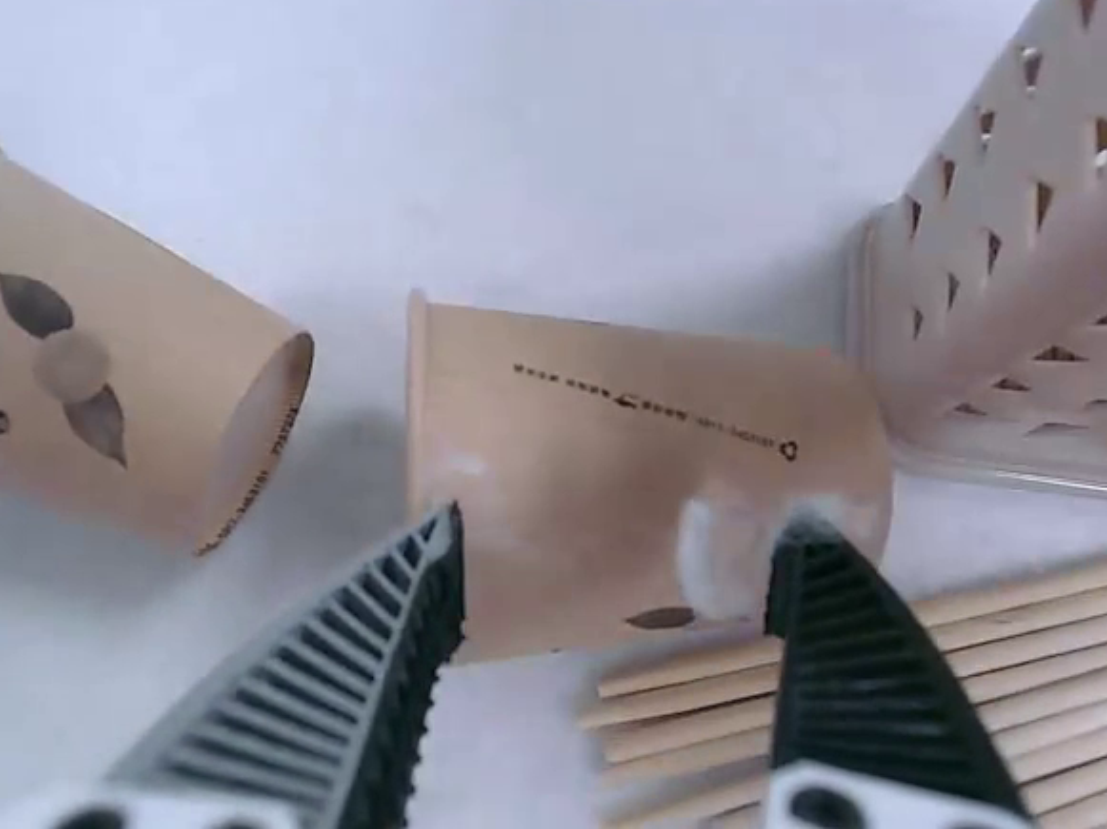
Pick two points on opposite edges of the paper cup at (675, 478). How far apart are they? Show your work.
Real span ≈ 8.4 cm
Endpoints: (406, 478), (892, 478)
Span in the image = 892 - 406 = 486 px
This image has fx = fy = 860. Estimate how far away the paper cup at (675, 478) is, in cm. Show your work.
Depth = focal length · real span / span in the image = 860 · 8.4 / 486 = 14.9 cm
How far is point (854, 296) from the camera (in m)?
0.21
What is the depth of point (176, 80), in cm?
24.0
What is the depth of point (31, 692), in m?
0.19
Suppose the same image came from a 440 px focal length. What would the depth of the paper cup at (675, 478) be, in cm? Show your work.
Depth = focal length · real span / span in the image = 440 · 8.4 / 486 = 7.6 cm
